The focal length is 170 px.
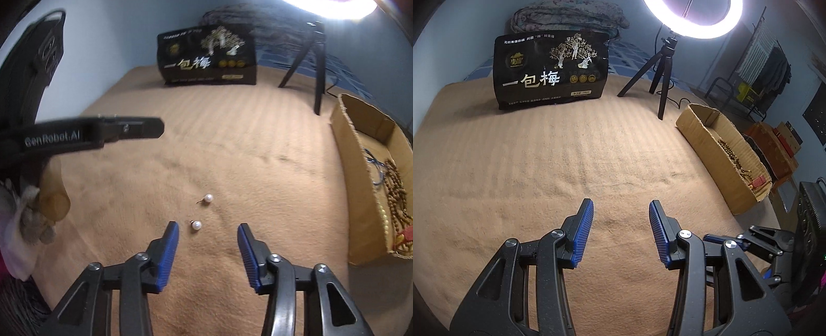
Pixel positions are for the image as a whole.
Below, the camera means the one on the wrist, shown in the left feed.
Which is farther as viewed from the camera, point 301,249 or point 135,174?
point 135,174

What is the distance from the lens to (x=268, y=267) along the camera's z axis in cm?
6.8

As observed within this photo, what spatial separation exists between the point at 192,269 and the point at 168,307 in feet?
0.158

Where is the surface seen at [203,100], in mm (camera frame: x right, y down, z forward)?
(-5, -136, 314)

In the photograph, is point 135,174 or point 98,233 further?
point 135,174

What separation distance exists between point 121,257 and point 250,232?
0.471ft

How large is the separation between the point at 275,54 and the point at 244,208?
798 millimetres

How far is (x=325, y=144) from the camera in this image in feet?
0.682

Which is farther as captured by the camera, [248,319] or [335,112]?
[335,112]

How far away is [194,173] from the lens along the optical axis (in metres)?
0.202

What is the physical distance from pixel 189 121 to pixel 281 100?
0.194 metres

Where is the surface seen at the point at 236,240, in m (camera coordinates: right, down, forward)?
(0.029, 0.069, 0.147)

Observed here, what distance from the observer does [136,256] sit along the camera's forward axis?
0.232ft

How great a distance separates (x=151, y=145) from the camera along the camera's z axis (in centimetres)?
24.8

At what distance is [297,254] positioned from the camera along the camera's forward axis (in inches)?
4.96

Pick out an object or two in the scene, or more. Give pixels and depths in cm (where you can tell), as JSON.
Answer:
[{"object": "box", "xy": [349, 145]}, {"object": "blue cord", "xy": [375, 167]}, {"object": "tan blanket", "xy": [231, 156], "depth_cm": 21.1}]

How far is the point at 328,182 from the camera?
0.167m

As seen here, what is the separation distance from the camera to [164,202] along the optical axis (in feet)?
0.600
